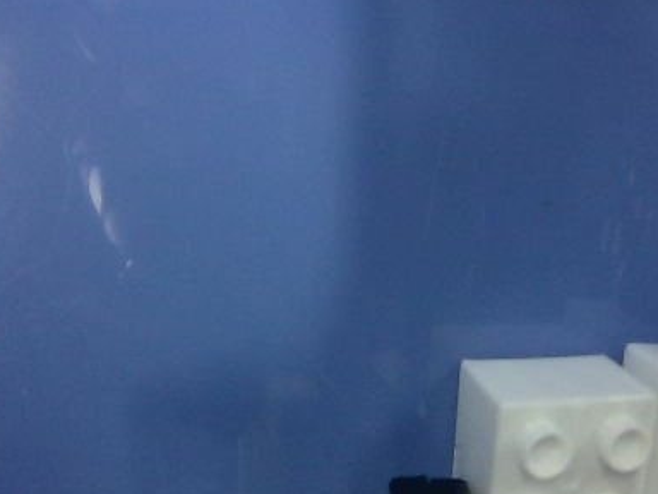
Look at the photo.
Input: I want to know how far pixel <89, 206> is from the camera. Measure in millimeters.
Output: 139
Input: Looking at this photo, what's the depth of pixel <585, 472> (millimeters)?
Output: 146
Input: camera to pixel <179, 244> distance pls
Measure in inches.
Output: 5.7
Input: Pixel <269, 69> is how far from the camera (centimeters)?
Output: 13.9
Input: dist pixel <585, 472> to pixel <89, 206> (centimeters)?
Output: 10.1
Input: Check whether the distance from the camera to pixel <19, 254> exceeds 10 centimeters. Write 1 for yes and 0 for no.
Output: 1
